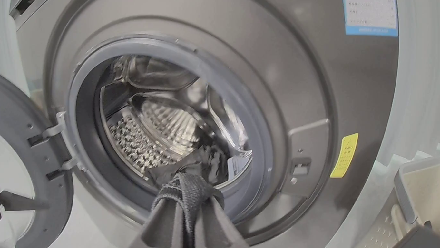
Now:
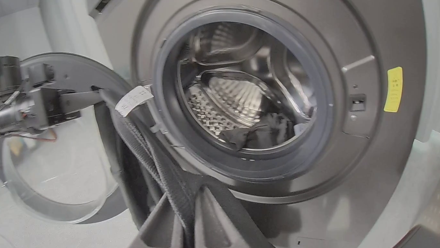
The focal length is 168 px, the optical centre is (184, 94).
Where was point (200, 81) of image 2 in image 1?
[132, 104]
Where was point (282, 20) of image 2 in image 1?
[225, 66]
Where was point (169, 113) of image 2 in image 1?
[84, 148]
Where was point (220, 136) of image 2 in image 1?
[146, 173]
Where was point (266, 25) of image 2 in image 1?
[201, 69]
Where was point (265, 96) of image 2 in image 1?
[198, 126]
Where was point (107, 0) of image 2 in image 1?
[32, 0]
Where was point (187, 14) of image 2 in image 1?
[108, 37]
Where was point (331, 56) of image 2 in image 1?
[278, 116]
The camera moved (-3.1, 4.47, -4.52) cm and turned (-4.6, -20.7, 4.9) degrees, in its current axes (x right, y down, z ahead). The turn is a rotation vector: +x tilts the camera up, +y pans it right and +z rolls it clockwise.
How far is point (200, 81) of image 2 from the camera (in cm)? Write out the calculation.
Same point in image 1: (132, 104)
Lens distortion: small
Without the rotation = (132, 104) rotated by (4.6, 20.7, -4.9) degrees = (195, 92)
Parallax in y = 92 - 81 = 11 px
Pixels from centre = 92 - 94 = -2 px
Depth = (focal length × move down - pixels from centre × move ahead) / parallax = (168 × 4.47 - (-2) × (-4.52)) / 11 = (750.96 - 9.04) / 11 = 741.92 / 11 = 67.4 cm
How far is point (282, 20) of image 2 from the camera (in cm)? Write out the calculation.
Same point in image 1: (225, 66)
Lens distortion: too large to triangulate
Depth by eye ≈ 17.0 cm
